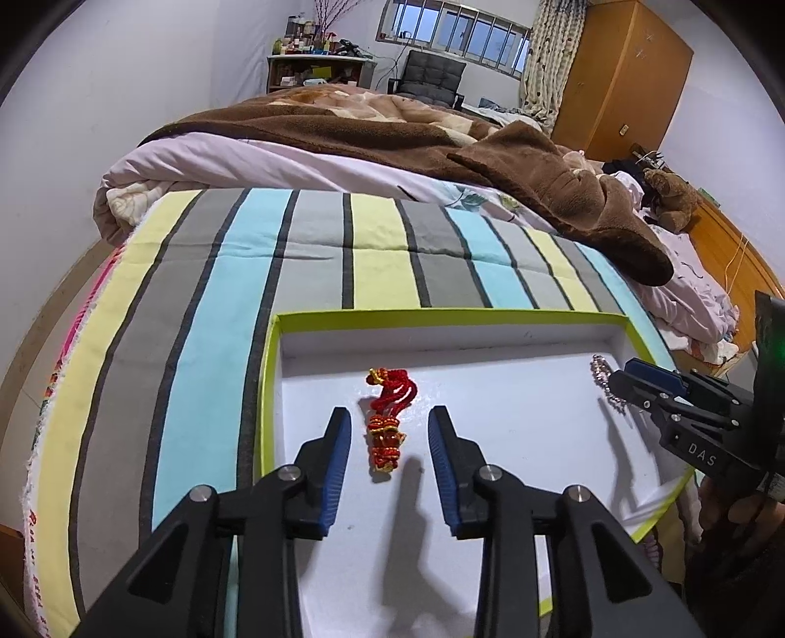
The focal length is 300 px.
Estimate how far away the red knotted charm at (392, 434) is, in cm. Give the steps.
Real size ~ 4.6 cm
Edges: (391, 370), (393, 469)
Size in pixels = sqrt((393 - 391)**2 + (469 - 370)**2) = 99 px
Distance = focal length * real size / size in pixels = 300 * 4.6 / 99 = 13.9 cm
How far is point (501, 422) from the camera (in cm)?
15.5
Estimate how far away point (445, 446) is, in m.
0.090
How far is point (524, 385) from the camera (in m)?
0.175
